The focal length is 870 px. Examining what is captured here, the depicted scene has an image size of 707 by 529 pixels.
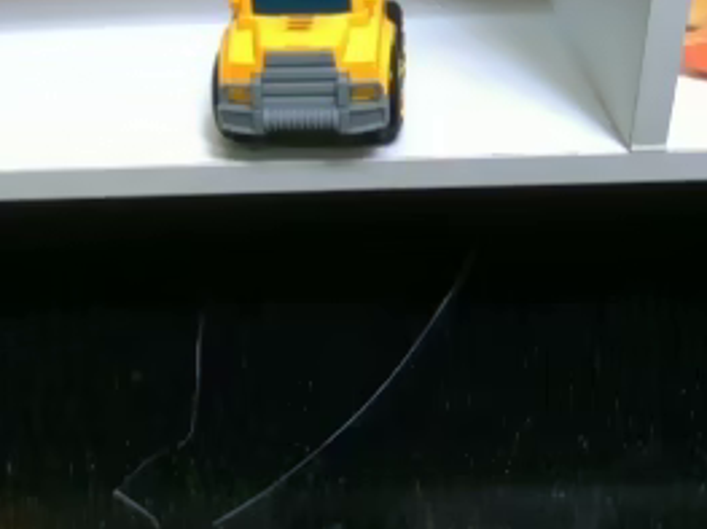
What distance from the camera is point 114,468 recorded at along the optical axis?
0.309m

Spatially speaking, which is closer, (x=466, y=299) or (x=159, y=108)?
(x=159, y=108)

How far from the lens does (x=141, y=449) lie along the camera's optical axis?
0.316 metres

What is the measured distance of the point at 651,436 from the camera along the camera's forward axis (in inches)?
12.29

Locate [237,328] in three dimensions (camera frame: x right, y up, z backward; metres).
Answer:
(-0.049, -0.027, -0.372)

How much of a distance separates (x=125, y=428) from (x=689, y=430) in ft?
0.677

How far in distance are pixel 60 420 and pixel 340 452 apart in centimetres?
10.8

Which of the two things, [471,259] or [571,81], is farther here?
[471,259]

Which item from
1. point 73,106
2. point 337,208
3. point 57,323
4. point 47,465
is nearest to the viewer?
point 47,465

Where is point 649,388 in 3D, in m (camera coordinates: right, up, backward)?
(0.112, -0.047, -0.332)

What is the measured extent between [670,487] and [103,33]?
12.08 inches

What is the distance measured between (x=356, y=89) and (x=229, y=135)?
4.7 cm

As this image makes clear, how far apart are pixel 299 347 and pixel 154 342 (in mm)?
62

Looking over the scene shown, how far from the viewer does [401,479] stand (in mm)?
300

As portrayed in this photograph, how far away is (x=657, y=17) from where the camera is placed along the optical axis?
271 mm

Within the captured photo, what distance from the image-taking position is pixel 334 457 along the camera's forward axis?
309 millimetres

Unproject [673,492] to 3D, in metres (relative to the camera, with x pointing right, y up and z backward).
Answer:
(0.106, -0.076, -0.290)

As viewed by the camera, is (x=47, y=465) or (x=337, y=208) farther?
(x=337, y=208)

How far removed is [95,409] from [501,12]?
0.823 feet

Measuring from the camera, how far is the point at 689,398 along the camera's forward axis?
32.7 cm

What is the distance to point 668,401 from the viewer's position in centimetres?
32.6

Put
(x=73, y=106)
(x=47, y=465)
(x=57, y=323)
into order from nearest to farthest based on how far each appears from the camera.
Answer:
(x=47, y=465) < (x=73, y=106) < (x=57, y=323)

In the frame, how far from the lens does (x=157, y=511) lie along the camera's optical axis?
29.1 cm
